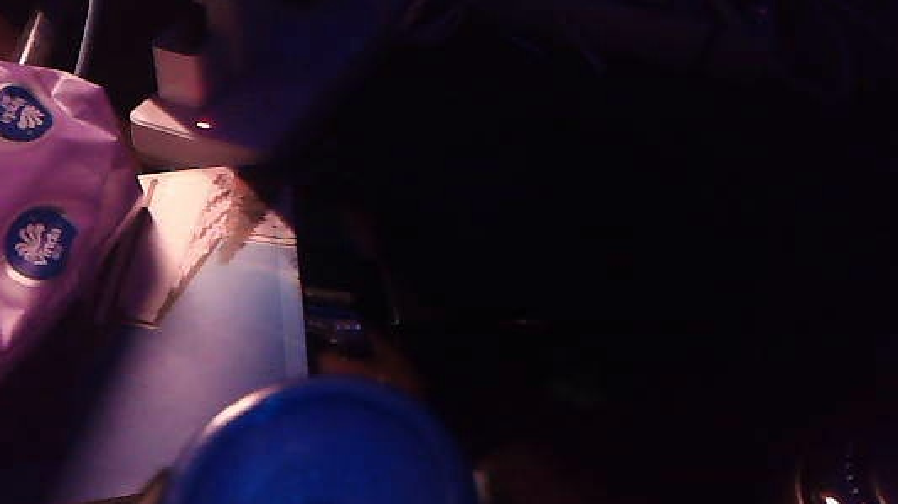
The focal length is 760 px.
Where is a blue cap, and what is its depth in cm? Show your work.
Pixel: (326, 481)
Endpoints: (171, 482), (472, 482)
Size in pixels = 472 - 171 = 301 px
Physical size ≈ 3.7 cm
Distance = focal length * physical size / size in pixels = 760 * 3.7 / 301 = 9.3 cm
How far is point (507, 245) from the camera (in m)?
0.352
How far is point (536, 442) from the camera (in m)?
0.273
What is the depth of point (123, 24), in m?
0.479
